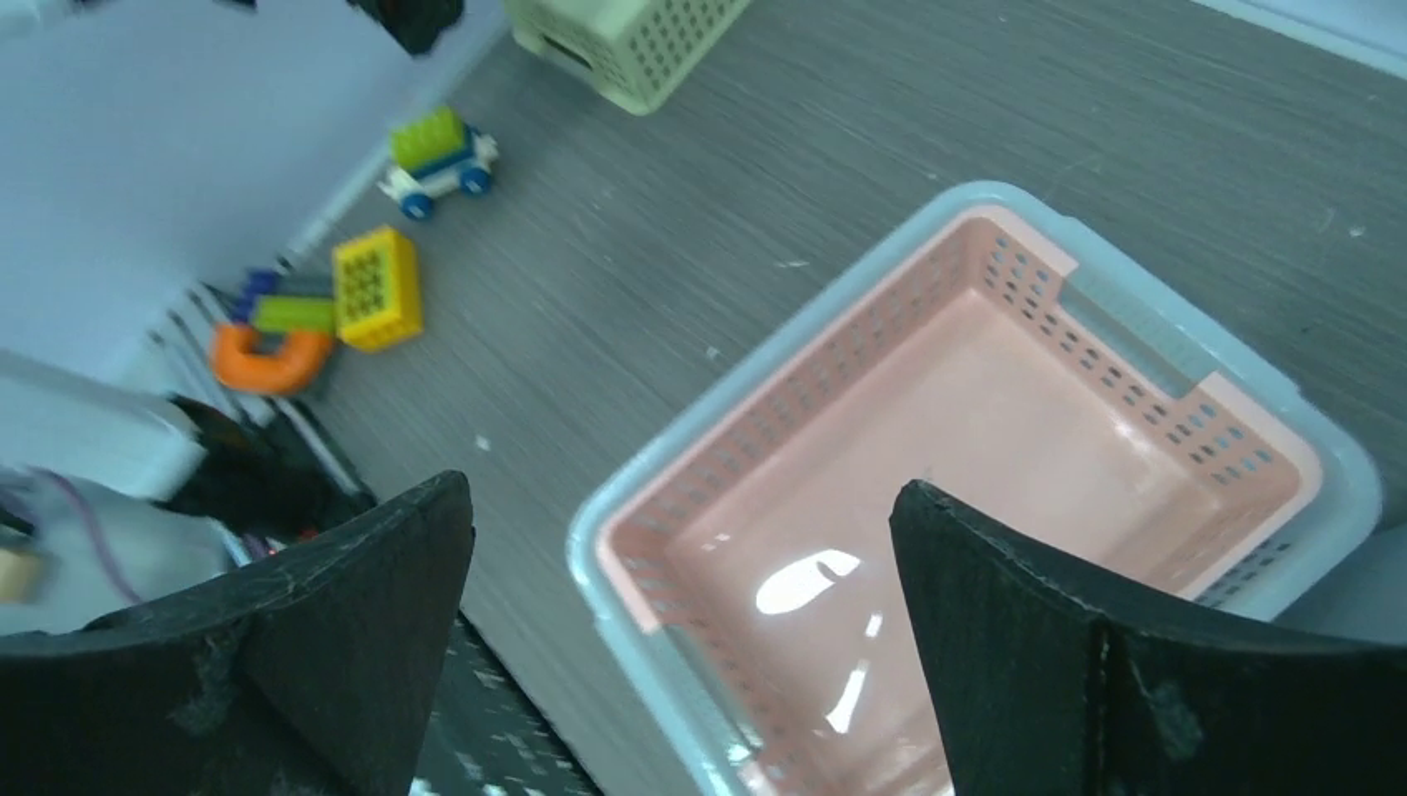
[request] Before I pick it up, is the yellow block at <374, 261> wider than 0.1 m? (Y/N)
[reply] N
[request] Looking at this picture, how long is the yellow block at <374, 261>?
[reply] around 0.108 m
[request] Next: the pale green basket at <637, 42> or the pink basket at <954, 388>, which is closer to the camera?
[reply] Should be the pink basket.
